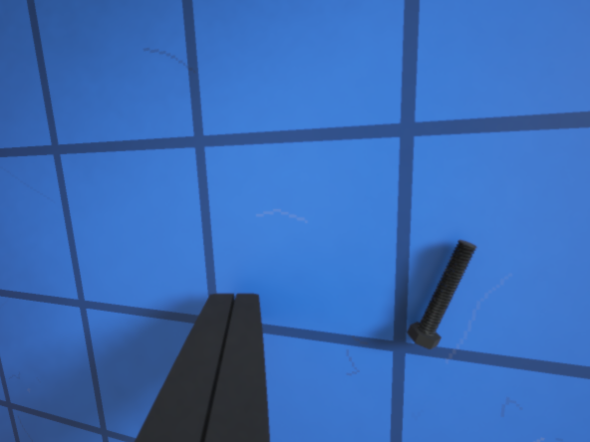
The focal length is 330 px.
**Question:** Give the depth of the bolt @ <442, 297> relative to the camera. Report lengths in mm.
**Answer:** It's 74 mm away.

**Question:** Give the depth of the spot at <279, 199> relative to the camera. Report lengths in mm.
**Answer:** It's 85 mm away.

**Question:** Give the depth of the spot at <248, 104> relative to the camera. Report lengths in mm.
**Answer:** It's 83 mm away.

